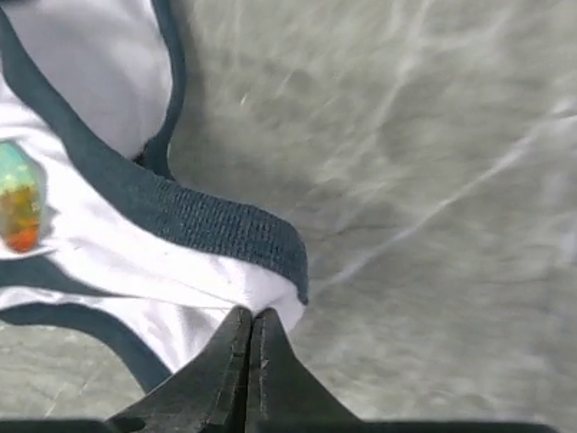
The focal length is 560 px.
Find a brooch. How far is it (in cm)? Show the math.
Pixel: (16, 195)
Opposite edges: (9, 143), (22, 253)
Apparent size = sqrt((22 - 9)^2 + (253 - 143)^2) = 111 px
Physical size: about 4.8 cm
Distance = focal length * physical size / apparent size = 560 * 4.8 / 111 = 24.2 cm
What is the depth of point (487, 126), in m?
0.263
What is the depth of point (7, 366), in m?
0.313
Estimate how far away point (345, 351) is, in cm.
29.3
